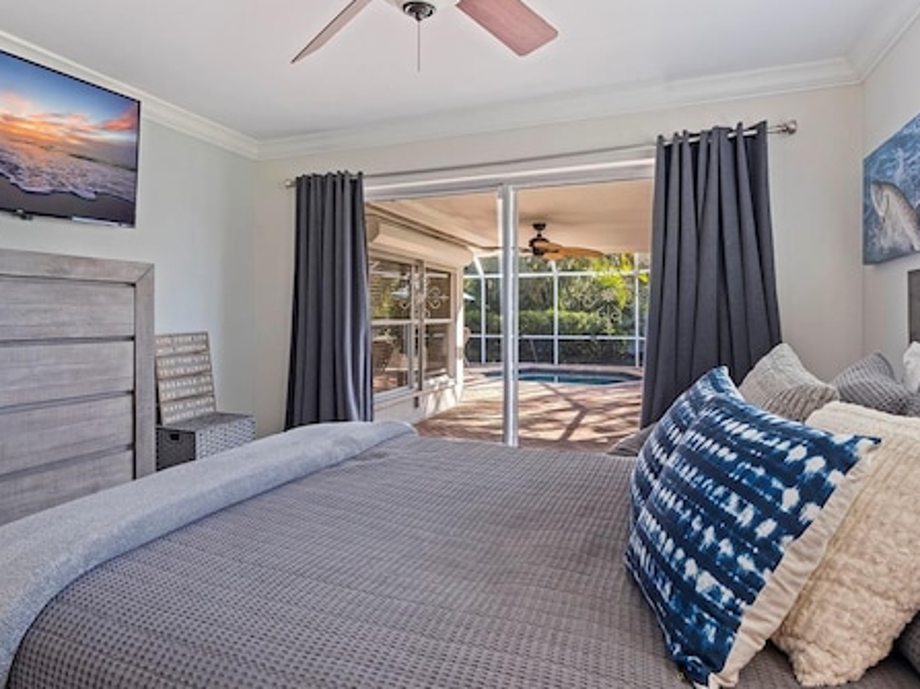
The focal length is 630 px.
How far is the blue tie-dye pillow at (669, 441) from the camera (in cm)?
133.0
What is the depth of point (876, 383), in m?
1.352
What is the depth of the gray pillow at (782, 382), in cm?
160.8
